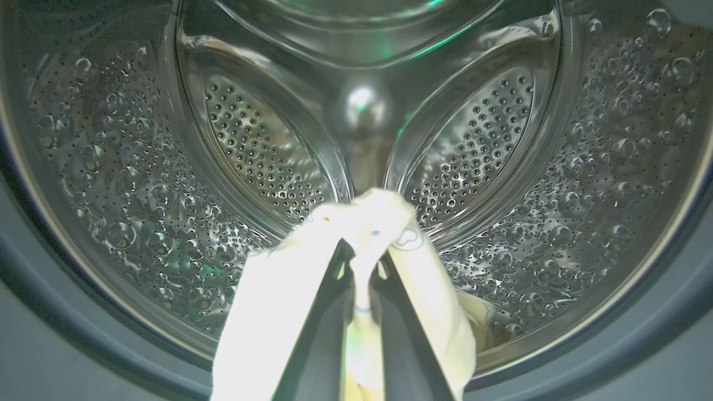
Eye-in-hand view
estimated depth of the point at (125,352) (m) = 0.167
